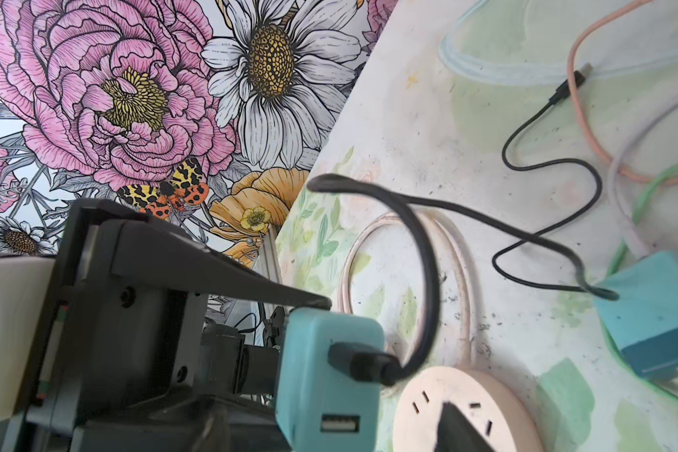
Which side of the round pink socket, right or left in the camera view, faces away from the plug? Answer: right
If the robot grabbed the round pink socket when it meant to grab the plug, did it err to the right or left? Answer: right
